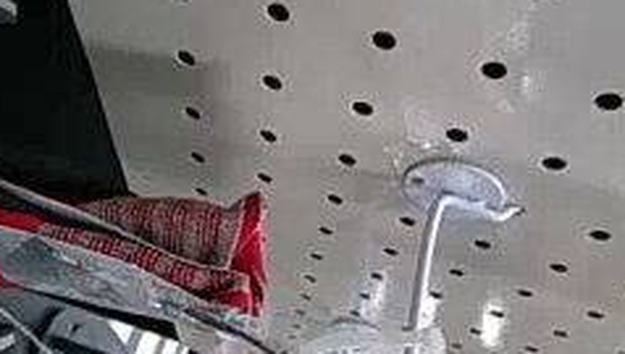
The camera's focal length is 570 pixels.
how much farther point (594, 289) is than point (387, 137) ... 0.04 metres
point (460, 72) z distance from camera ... 0.15 metres
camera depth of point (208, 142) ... 0.22 metres
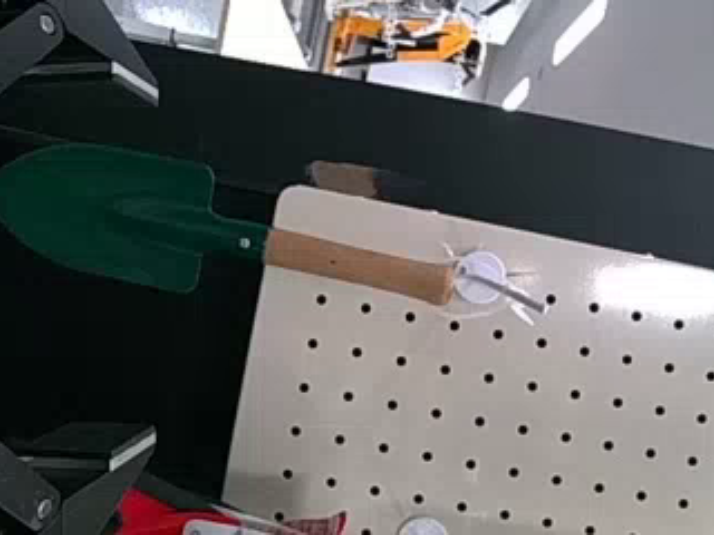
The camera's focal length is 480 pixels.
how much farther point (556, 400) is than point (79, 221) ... 0.07 metres
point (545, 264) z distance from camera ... 0.31 metres
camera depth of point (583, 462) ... 0.31 metres
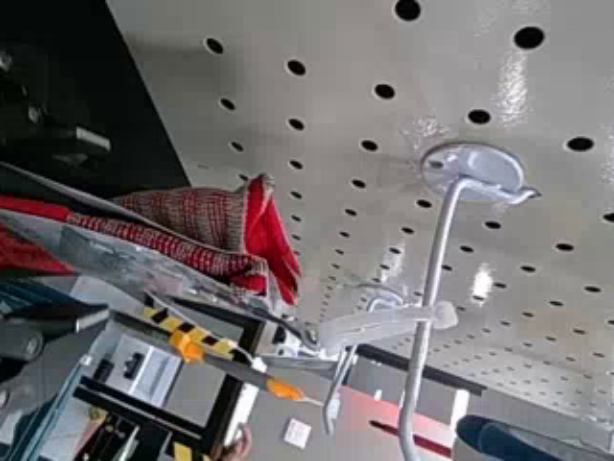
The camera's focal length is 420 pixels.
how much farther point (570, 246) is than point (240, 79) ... 0.03 metres
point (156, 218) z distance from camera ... 0.11 metres
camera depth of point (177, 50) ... 0.15 metres
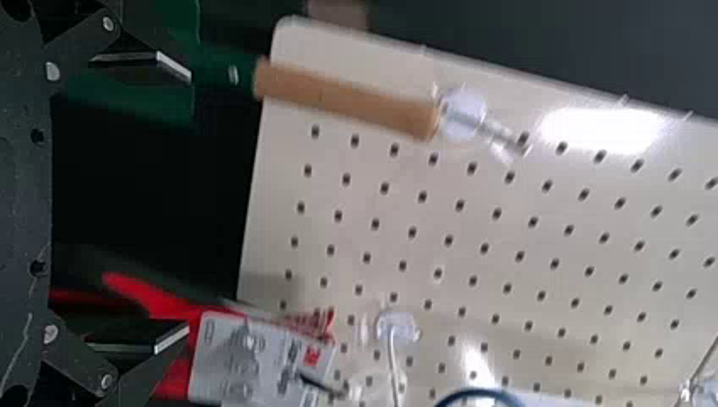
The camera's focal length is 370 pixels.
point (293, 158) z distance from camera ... 0.27 metres
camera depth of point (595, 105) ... 0.26 metres
